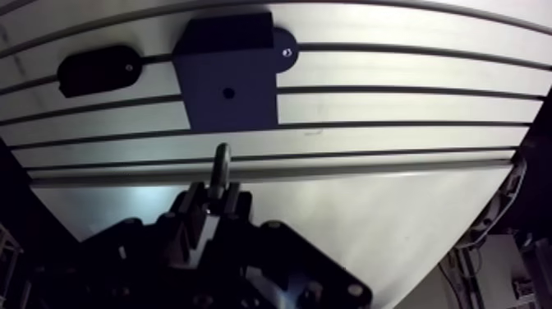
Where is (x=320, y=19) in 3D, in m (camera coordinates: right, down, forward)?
(0.043, -0.128, 0.258)

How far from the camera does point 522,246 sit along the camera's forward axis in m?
2.804

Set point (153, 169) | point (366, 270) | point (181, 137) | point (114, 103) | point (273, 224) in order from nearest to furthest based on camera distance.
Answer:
point (273, 224)
point (114, 103)
point (181, 137)
point (153, 169)
point (366, 270)

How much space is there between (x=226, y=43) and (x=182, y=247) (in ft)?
0.493

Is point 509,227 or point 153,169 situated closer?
point 153,169

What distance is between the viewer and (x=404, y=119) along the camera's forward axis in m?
0.347

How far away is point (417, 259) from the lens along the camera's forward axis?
622mm

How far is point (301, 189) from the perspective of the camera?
0.424 meters

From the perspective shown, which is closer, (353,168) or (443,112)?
(443,112)

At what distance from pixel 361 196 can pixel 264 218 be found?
0.493ft

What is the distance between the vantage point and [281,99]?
1.073 feet

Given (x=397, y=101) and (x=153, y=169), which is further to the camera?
(x=153, y=169)

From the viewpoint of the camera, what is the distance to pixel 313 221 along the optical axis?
0.487m

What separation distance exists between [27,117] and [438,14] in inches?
19.84

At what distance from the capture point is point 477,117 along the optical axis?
13.46 inches

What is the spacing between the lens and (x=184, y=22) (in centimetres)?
25.7

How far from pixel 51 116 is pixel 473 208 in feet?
2.222

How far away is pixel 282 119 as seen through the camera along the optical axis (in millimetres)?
347

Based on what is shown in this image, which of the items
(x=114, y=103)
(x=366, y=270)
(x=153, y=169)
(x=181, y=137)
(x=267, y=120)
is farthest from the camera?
(x=366, y=270)

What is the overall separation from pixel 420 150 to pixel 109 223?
1.683 ft

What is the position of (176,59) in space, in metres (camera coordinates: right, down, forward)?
(-0.069, -0.074, 0.210)

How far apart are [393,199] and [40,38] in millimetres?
511

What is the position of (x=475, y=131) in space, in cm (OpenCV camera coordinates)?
(27.3, -4.3, 36.0)
